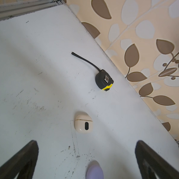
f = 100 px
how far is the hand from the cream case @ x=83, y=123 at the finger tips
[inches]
6.9
